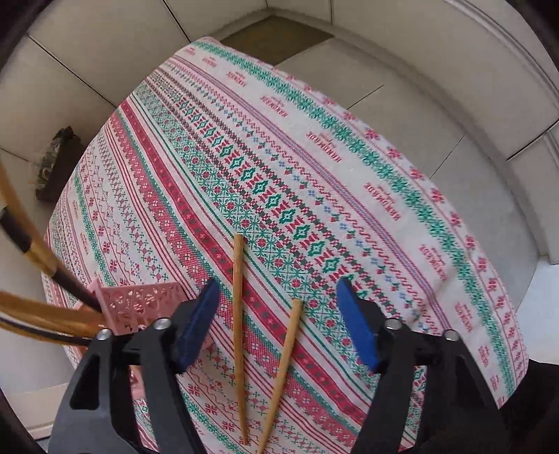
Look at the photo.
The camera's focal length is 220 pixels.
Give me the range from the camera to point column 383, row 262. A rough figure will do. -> 0.15m.
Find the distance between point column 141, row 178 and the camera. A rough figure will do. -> 0.20m.
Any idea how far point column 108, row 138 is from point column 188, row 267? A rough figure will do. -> 0.25m.
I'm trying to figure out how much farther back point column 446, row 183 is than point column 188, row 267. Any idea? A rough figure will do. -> 0.26m.
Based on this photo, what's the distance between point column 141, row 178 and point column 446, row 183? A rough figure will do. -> 0.66m.
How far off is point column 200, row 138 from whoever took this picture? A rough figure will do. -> 0.20m.
